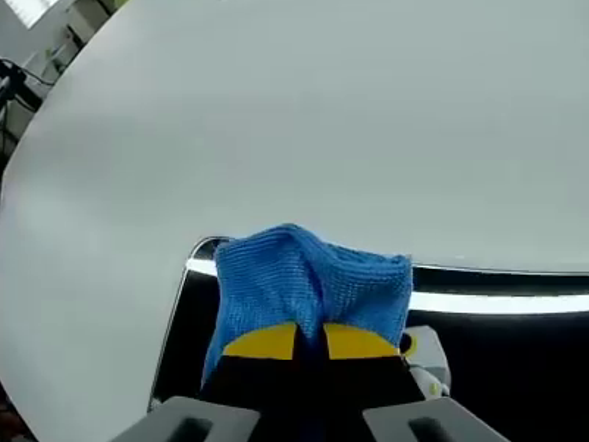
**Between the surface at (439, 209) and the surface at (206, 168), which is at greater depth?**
surface at (206, 168)

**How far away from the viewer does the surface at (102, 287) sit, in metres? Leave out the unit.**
0.191

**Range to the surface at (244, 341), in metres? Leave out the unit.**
0.096

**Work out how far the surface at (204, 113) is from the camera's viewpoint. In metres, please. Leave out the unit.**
0.229

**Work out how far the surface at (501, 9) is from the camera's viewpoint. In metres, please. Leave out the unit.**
0.181

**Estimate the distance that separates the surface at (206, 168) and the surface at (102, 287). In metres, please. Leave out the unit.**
0.118

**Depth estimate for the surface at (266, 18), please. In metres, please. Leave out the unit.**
0.269

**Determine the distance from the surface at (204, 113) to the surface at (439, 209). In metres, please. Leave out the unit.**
0.186

